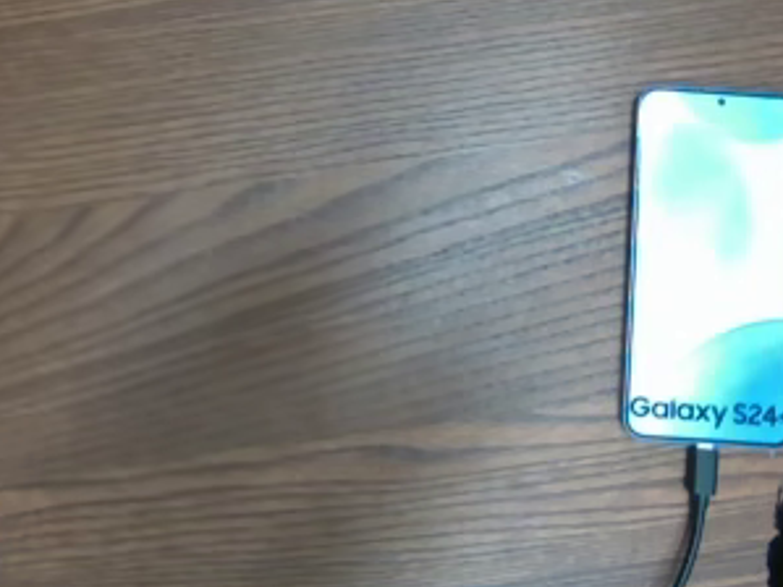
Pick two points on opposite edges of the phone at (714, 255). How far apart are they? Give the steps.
Real size ≈ 15.6 cm
Edges: (708, 440), (720, 92)
Size in the image = √((720 − 708)² + (440 − 92)²) = 348 px
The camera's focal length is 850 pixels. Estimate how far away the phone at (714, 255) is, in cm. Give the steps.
Depth = focal length × real size ÷ size in the image = 850 × 15.6 ÷ 348 = 38.1 cm
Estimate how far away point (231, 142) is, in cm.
39.6
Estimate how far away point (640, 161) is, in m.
0.387
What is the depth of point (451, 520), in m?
0.380
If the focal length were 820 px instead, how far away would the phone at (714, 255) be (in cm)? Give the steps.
Depth = focal length × real size ÷ size in the image = 820 × 15.6 ÷ 348 = 36.8 cm
